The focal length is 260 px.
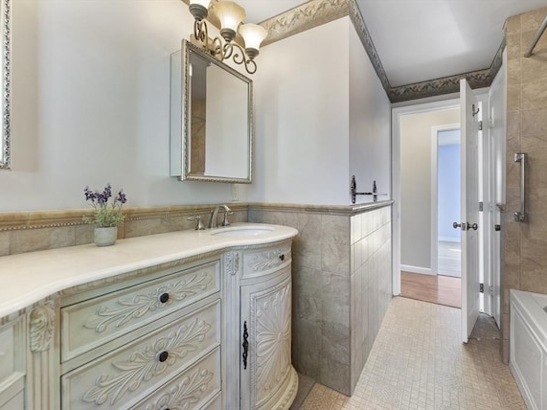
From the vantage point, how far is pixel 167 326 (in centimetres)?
88

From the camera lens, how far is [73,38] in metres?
1.07

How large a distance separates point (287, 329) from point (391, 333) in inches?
50.6

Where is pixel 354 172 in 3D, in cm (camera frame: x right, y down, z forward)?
(53, -21, 165)

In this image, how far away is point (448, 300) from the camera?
111 inches

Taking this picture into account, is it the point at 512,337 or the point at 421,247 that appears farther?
the point at 421,247

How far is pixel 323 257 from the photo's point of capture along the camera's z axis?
5.31 ft

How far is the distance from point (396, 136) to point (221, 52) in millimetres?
2202

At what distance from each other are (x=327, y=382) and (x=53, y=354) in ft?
5.01

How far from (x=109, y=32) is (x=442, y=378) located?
8.94 feet

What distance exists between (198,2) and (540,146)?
228cm

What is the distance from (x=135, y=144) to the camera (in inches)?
50.2

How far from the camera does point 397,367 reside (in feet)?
5.83

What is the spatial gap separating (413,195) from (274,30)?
311 cm

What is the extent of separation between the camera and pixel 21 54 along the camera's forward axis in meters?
0.94

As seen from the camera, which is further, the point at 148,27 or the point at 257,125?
the point at 257,125

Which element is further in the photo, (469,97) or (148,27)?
(469,97)

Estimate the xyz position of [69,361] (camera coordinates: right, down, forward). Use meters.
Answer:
(-0.52, 0.40, 0.66)

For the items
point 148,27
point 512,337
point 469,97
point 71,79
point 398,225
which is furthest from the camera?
point 398,225

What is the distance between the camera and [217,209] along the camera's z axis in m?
1.61

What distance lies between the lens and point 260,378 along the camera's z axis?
1223 millimetres

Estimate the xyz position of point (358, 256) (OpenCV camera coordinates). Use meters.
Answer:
(0.56, 0.34, 1.67)

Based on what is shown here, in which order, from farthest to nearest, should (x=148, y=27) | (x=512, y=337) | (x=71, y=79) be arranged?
(x=512, y=337) → (x=148, y=27) → (x=71, y=79)
